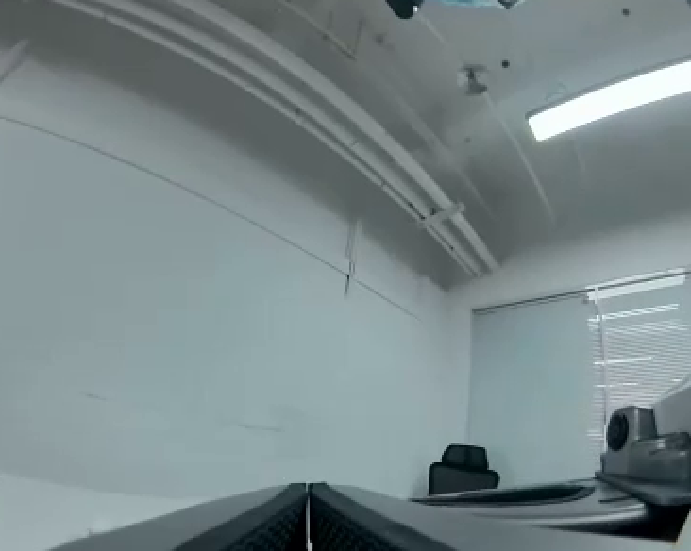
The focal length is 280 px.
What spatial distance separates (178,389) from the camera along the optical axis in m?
1.01

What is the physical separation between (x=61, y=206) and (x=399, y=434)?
2.41m

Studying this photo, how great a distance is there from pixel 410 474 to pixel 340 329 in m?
1.32

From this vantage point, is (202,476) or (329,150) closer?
(202,476)

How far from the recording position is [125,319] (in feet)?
3.13

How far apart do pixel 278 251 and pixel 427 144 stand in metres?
1.76

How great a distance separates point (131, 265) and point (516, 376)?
2.67 metres

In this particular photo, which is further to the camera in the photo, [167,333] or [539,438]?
[539,438]

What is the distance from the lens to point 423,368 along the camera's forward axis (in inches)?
90.25

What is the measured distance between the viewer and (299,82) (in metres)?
1.48

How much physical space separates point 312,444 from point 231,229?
4.112 ft

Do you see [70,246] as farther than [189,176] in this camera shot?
No

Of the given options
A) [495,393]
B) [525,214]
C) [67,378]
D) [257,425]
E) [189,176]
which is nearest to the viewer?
[67,378]

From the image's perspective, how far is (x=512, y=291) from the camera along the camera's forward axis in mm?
2435

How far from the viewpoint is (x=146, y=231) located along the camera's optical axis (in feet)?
3.69

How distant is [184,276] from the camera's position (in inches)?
46.72

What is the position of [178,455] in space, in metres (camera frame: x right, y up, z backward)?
(-0.698, -0.736, -0.905)

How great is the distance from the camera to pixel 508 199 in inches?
114.18

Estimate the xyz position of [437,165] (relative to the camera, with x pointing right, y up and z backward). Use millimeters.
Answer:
(854, 1044, -2674)

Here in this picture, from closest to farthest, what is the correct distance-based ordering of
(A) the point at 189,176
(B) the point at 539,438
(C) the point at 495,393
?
(A) the point at 189,176, (B) the point at 539,438, (C) the point at 495,393

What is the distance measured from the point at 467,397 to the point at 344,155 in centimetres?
209.4

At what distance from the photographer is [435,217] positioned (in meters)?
2.11

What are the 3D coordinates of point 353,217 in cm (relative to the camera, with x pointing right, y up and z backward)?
(6.6, 43.1, -217.8)
